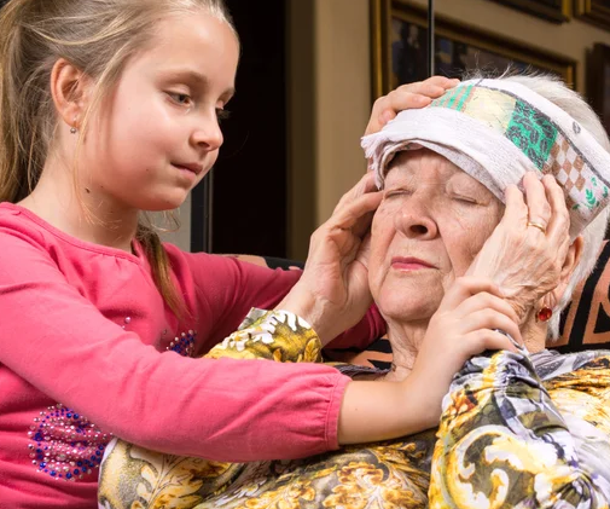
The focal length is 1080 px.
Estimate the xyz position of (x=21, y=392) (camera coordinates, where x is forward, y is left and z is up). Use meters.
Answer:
(1.61, 0.42, -0.21)

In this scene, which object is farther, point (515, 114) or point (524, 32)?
point (524, 32)

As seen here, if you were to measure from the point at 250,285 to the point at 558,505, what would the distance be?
1.02 meters

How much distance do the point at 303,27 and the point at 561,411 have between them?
267 cm

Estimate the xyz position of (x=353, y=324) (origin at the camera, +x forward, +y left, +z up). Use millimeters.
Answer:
(1874, -83, -121)

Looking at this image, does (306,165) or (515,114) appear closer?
(515,114)

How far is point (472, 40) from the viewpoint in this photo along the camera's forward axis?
396 cm

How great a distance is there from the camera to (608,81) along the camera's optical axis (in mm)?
4060

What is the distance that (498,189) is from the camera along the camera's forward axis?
1546mm

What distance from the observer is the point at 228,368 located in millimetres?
1407

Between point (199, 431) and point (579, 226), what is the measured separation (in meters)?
0.65

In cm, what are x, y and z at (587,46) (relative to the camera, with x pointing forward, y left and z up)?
(401, -104, 77)

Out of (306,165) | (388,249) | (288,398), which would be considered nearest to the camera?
(288,398)

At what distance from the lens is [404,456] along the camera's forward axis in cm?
143

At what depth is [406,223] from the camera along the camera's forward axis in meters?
1.59

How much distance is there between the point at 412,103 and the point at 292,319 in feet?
1.27

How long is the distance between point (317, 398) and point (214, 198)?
2.30 metres

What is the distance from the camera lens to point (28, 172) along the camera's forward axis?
1896 millimetres

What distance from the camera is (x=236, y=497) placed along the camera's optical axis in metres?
1.45

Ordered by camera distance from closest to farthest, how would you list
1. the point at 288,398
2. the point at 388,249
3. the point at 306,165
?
the point at 288,398 < the point at 388,249 < the point at 306,165

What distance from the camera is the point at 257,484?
4.80 feet

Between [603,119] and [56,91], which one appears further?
[603,119]

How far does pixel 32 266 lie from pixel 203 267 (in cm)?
50
